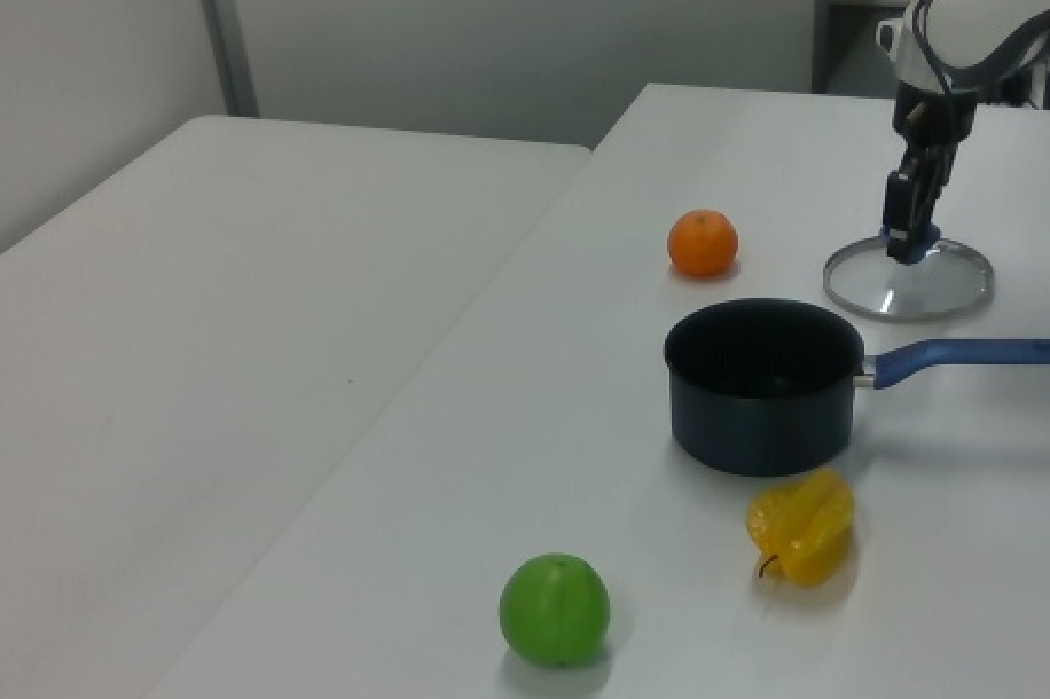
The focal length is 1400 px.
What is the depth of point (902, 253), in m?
1.382
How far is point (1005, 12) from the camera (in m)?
1.094
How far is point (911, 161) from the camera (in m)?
1.328
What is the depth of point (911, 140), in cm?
131.7
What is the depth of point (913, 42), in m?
1.262
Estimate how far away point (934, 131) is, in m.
1.302
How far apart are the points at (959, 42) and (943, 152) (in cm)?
24.0
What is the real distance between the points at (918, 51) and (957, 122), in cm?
8.0
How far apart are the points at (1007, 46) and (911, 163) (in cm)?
22.3
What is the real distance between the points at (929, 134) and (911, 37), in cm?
9.2
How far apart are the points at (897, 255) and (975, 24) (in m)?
0.313
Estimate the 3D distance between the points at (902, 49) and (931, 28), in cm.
14.4
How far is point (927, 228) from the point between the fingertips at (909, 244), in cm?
3.1
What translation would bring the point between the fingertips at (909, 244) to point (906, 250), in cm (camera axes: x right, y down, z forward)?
-1.0, 1.2, -3.2
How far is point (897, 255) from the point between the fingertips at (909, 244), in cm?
3.9
